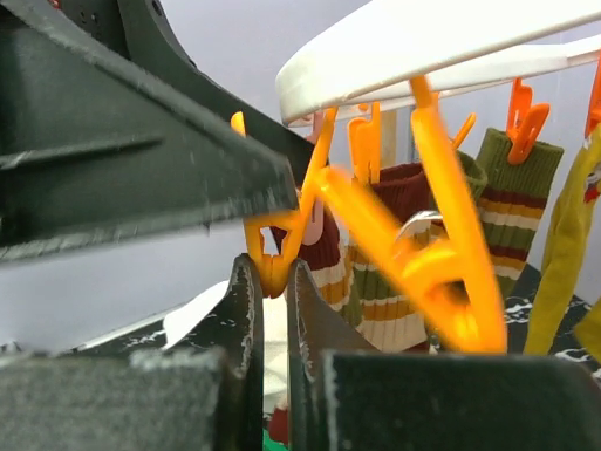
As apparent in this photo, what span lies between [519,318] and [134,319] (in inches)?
22.68

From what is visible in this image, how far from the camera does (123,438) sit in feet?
0.107

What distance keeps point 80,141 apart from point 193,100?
0.091m

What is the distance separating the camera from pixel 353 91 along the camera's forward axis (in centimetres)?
10.4

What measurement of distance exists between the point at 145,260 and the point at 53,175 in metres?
0.619

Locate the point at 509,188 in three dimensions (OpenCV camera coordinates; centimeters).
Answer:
(16.4, -3.0, 36.6)

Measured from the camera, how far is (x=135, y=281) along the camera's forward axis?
27.87 inches

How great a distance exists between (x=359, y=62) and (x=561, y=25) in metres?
0.042

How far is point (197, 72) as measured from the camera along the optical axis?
0.195 meters

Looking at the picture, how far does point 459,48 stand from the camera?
7.9 cm

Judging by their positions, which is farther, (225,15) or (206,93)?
(225,15)

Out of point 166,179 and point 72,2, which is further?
point 72,2

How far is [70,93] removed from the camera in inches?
4.23

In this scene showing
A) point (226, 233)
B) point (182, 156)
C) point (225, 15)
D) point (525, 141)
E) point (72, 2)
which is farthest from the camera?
point (226, 233)

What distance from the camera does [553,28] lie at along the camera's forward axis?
0.068 m

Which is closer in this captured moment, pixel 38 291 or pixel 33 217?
pixel 33 217

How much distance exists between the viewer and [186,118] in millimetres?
105

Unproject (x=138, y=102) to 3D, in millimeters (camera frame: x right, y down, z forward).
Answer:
(-38, -29, 106)

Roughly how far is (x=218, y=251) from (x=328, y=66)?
0.657m

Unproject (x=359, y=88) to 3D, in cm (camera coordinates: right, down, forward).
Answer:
(1.3, -3.1, 10.2)

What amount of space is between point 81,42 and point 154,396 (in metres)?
0.096

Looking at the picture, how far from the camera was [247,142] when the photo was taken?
10.8 cm

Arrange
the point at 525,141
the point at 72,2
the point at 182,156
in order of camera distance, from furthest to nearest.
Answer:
the point at 525,141 → the point at 72,2 → the point at 182,156
